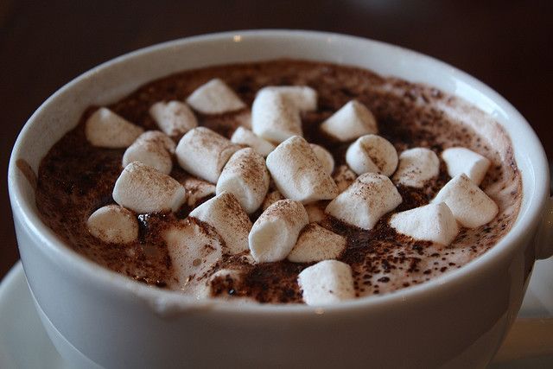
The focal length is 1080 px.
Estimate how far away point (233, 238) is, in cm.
21.0
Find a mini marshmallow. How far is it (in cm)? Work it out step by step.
Position in the image: (365, 200)
Endpoints: (332, 215), (397, 188)
Span in pixels = sqrt((397 - 332)**2 + (215 - 188)**2) = 70 px
Real span ~ 1.4 cm
Depth = focal length * real span / span in pixels = 1080 * 1.4 / 70 = 21.6 cm
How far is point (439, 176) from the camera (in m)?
0.237
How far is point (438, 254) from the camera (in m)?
0.207
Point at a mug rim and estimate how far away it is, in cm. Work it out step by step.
Position in the image: (345, 306)
Endpoints: (12, 211), (548, 189)
Span in pixels = sqrt((548 - 12)**2 + (211 - 189)**2) = 536 px
Real span ~ 9.4 cm
Depth = focal length * real span / span in pixels = 1080 * 9.4 / 536 = 18.9 cm
